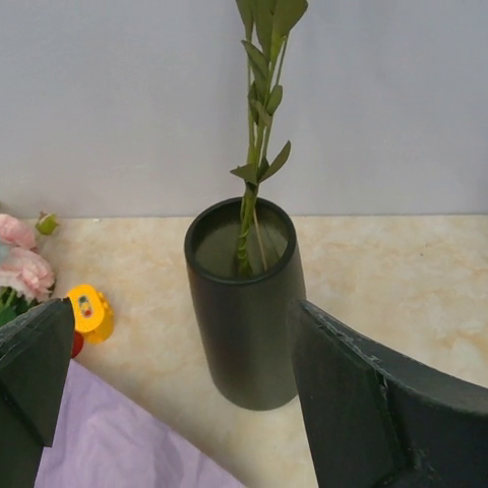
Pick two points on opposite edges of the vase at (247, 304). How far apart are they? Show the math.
True size ≈ 7.7 cm
Edges: (195, 314), (305, 294)
Size in the image = √((305 - 195)² + (314 - 294)²) = 112 px
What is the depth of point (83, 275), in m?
0.556
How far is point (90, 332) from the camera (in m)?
0.477
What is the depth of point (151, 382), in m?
0.456
